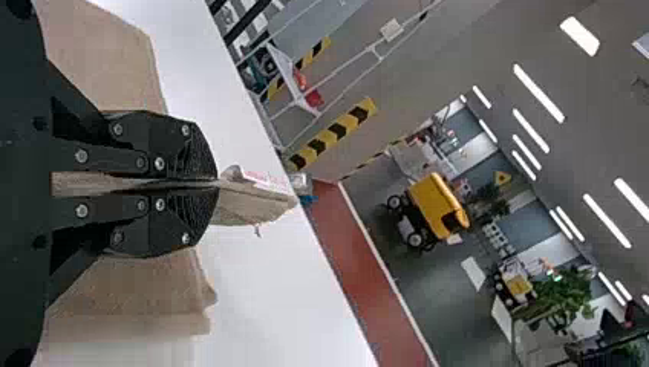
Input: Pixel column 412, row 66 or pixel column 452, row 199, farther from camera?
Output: pixel column 452, row 199
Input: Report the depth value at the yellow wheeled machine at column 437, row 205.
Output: I'd estimate 3.90 m.
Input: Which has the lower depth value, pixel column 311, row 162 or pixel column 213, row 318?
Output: Going with pixel column 213, row 318.
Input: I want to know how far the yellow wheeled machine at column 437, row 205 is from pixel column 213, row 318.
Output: Around 3.86 m.
